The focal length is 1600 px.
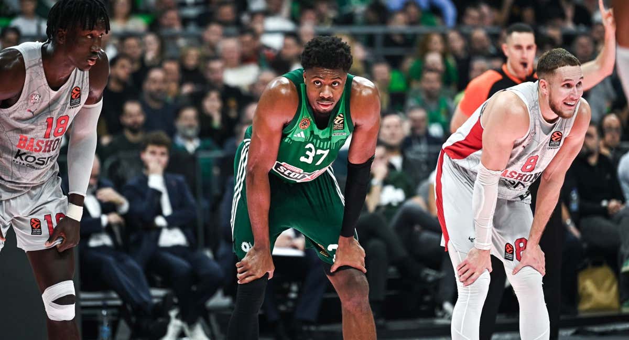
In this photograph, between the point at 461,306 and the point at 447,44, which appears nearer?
the point at 461,306

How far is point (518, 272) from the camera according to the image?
8.24m

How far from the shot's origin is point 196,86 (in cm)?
1777

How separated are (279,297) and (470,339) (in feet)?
17.4

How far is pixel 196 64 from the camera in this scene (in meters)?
18.1

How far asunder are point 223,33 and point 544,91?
1159 centimetres

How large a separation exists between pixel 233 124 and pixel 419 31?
463 centimetres

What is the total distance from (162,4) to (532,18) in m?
5.54

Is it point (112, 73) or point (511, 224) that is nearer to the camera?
point (511, 224)

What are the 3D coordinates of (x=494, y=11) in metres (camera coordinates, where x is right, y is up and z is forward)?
(2.62, 2.31, 23.31)

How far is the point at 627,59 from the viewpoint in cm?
400

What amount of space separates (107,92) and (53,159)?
27.4 feet

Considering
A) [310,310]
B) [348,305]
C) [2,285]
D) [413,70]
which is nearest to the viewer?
[348,305]

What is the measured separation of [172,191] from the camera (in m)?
13.4

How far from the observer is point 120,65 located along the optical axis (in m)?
16.5

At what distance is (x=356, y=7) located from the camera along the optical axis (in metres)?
22.7

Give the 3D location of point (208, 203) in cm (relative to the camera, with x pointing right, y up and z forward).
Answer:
(-99, -31, 1501)

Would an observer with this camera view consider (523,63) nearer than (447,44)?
Yes

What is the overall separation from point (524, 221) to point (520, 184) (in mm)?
199

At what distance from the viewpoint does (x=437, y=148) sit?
53.5ft

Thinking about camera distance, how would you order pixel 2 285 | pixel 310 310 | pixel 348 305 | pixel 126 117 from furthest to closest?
1. pixel 126 117
2. pixel 310 310
3. pixel 2 285
4. pixel 348 305

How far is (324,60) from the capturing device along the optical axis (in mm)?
7469

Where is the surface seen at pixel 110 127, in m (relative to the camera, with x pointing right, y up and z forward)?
(-2.02, 0.42, 15.86)
